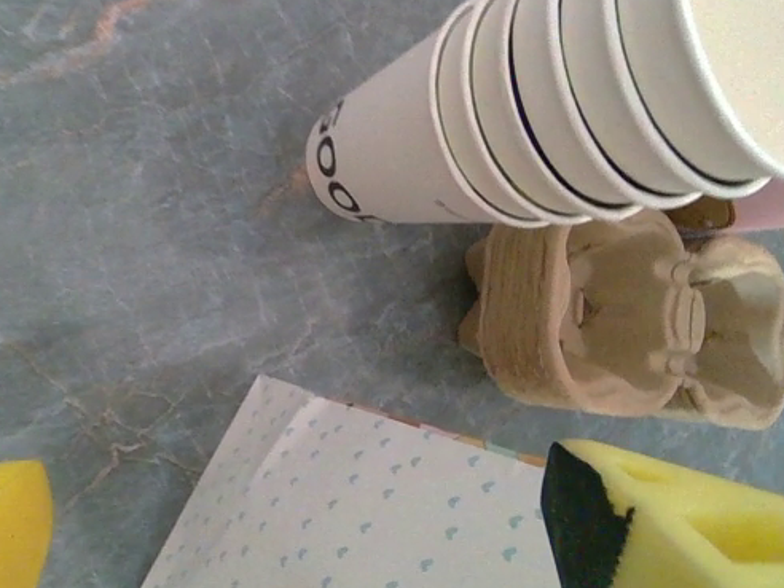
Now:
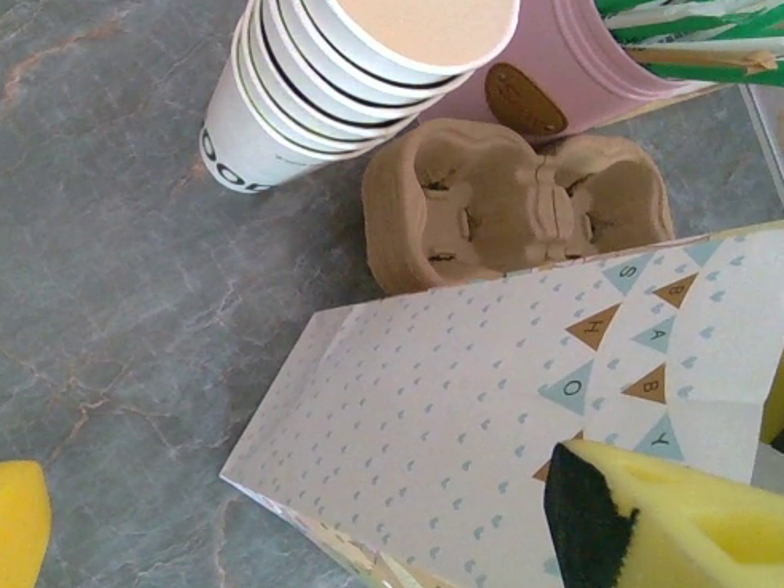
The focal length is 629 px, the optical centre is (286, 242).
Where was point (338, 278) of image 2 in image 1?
[424, 337]
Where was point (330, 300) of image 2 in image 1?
[410, 361]
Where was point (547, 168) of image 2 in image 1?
[686, 266]
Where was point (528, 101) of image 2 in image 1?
hidden
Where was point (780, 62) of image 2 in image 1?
out of view
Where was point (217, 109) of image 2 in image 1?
[365, 121]
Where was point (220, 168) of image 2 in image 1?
[334, 186]
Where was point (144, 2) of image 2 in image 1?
out of view
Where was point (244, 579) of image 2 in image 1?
out of view
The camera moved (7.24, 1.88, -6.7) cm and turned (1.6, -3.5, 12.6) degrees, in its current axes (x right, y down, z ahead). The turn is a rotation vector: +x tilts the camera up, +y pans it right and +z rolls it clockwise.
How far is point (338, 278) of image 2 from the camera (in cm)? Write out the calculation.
In image 1: (424, 337)
Lens distortion: small
Corrected for the turn = (424, 337) rotated by (-1.6, 3.5, -12.6) degrees = (485, 319)
Disparity in x = 485 - 338 = 147 px
Pixels from centre = 485 - 286 = 199 px
Depth = (focal length · move right - pixels from centre · move ahead) / disparity = (629 · 7.24 - 199 · (-6.7)) / 147 = (4553.96 - (-1333.3)) / 147 = 5887.26 / 147 = 40.0 cm
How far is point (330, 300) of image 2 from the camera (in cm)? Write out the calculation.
In image 1: (410, 361)
Lens distortion: small
Corrected for the turn = (410, 361) rotated by (-1.6, 3.5, -12.6) degrees = (476, 346)
Disparity in x = 476 - 330 = 146 px
Pixels from centre = 476 - 286 = 190 px
Depth = (focal length · move right - pixels from centre · move ahead) / disparity = (629 · 7.24 - 190 · (-6.7)) / 146 = (4553.96 - (-1273)) / 146 = 5826.96 / 146 = 39.9 cm
